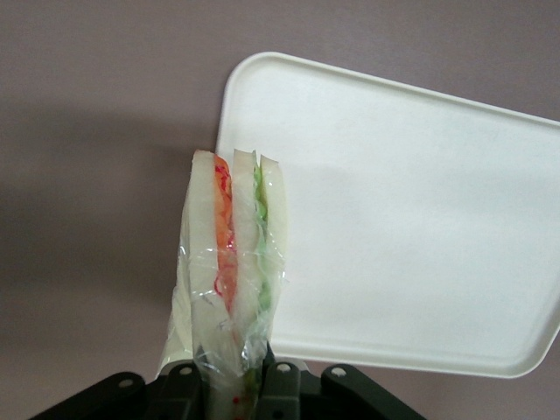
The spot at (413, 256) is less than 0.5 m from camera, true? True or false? true
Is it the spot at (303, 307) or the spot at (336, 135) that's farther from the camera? Farther: the spot at (303, 307)
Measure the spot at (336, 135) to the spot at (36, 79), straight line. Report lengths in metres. 0.229 m or so.
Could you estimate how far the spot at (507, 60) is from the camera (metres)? 0.276 m or so.
